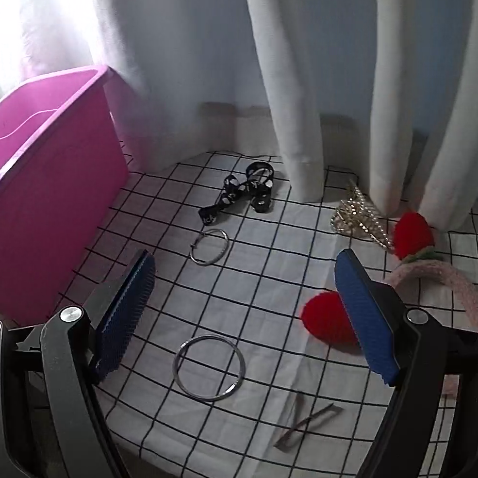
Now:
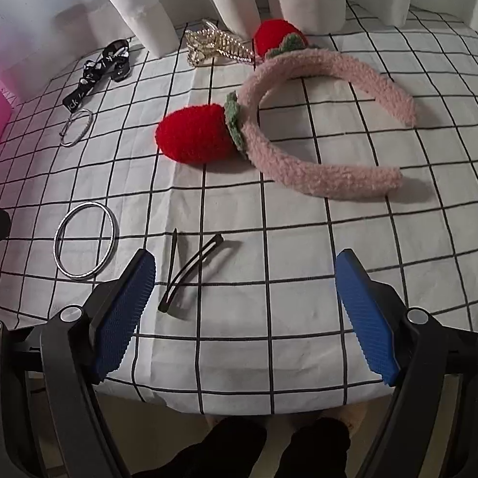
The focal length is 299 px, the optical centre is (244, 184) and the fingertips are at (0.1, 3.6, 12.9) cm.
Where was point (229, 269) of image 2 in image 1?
[329, 426]
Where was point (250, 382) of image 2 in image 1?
out of view
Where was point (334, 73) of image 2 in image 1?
[444, 282]
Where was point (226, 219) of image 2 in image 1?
[337, 389]
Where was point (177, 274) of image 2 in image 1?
[292, 422]
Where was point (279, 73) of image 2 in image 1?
[408, 277]
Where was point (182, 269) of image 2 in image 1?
[297, 420]
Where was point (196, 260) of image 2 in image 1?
[308, 416]
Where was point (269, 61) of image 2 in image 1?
[405, 267]
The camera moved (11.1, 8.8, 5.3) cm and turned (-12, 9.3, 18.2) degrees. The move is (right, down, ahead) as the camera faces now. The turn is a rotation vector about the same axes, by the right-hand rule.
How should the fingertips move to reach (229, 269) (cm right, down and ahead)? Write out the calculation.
Match in image 1: (329, 426)
Lens distortion: too large to triangulate
Depth by eye ≈ 19.9 cm
Right of the camera ≈ -1.0 cm
Down from the camera ≈ 5.9 cm
Offset = (right, down, depth) - fingertips = (-1.0, 5.9, 19.9) - (0.1, 3.6, 12.9) = (-1.1, 2.3, 7.0) cm
Between the fingers? no
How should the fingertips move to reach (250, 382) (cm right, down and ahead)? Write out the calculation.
Match in image 1: out of view, so can't triangulate
Depth by eye ≈ 15.7 cm
Right of the camera ≈ 0.4 cm
Down from the camera ≈ 12.4 cm
Offset = (right, down, depth) - fingertips = (0.4, 12.4, 15.7) - (0.1, 3.6, 12.9) = (0.3, 8.8, 2.8) cm
Between the fingers? no
